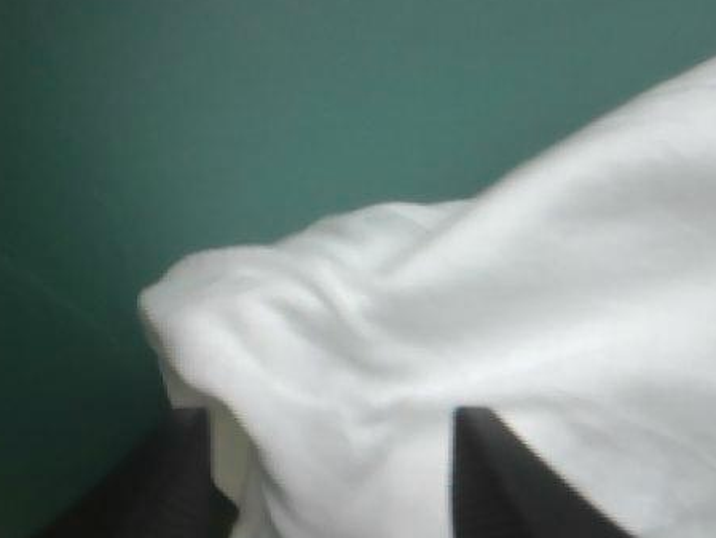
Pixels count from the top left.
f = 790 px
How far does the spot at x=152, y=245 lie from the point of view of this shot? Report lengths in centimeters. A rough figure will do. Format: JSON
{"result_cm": 22}
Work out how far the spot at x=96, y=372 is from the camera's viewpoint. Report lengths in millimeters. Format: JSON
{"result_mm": 216}
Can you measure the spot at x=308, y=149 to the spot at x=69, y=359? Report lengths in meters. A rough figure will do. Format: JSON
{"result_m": 0.09}
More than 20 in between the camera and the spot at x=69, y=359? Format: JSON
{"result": false}
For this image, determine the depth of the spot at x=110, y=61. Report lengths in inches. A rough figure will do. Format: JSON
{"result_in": 9}
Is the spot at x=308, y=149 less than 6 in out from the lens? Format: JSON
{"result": false}
